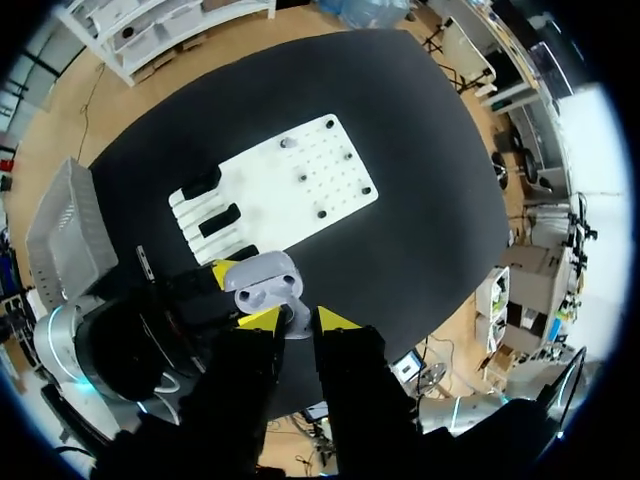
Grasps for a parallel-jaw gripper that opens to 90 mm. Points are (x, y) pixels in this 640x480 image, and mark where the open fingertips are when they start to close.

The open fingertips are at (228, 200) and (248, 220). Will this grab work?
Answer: Yes

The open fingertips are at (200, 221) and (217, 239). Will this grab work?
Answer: Yes

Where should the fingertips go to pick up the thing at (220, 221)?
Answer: [[216, 207], [229, 233]]

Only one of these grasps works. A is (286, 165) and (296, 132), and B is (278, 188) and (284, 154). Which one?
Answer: A

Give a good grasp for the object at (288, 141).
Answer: [[269, 156], [306, 137]]

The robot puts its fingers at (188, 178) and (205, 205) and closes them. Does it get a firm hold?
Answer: Yes

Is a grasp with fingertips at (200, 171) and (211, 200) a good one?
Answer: Yes

